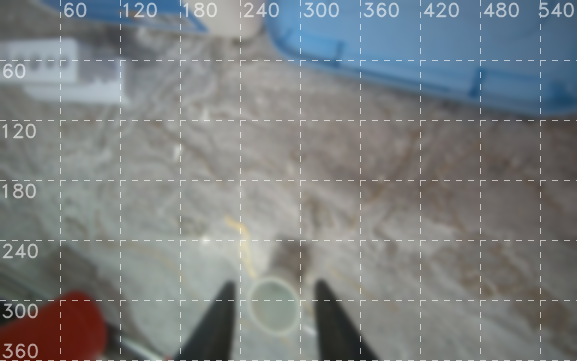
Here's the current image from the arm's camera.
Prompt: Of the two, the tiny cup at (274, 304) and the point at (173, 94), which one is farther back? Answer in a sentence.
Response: My answer is the point at (173, 94).

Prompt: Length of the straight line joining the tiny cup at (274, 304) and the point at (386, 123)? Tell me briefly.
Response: 18.0 cm

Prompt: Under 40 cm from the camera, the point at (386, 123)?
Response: yes

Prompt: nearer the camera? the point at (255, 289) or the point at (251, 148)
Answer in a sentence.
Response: The point at (255, 289) is nearer.

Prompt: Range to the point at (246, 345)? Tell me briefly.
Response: Estimated at 21.2 cm.

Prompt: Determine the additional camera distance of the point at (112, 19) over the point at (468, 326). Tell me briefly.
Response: Just about 3.8 cm.

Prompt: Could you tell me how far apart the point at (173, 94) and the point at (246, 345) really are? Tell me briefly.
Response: Around 26.2 cm.

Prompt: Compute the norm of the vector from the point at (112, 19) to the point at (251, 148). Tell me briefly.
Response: Close to 18.6 cm.

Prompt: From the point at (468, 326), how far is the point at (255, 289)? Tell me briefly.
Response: ~17.7 cm

